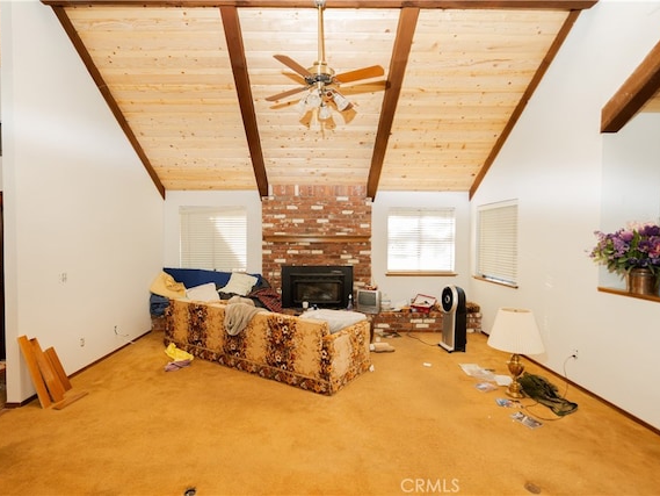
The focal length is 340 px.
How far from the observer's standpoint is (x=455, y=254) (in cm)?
643

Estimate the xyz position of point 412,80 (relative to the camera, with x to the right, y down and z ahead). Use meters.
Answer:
(1.00, -2.04, 4.17)

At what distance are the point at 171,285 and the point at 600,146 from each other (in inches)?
238

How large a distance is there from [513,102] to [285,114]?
9.90 ft

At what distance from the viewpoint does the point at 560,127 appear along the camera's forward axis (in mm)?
3899

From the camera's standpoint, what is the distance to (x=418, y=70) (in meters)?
4.06

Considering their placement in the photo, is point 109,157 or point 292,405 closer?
point 292,405

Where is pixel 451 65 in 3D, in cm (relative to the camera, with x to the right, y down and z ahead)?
(142, -214, 403)

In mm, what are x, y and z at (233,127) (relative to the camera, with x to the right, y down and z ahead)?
(-1392, -1732, 4802)

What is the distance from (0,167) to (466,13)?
5.62 m

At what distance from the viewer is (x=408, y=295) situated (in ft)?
21.0

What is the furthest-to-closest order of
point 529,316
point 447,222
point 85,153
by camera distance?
point 447,222
point 85,153
point 529,316

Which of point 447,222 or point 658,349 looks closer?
point 658,349

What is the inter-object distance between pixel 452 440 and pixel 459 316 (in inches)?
89.6

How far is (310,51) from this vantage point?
3.89 m

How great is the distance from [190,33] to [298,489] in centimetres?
440

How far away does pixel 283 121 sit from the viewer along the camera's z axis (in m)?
4.70

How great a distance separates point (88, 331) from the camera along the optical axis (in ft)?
12.9

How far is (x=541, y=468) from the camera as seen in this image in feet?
7.69

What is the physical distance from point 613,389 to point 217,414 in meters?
3.58

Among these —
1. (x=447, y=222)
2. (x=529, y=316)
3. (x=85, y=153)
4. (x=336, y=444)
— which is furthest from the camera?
(x=447, y=222)

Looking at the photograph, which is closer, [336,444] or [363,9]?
[336,444]

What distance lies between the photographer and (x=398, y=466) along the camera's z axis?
233cm
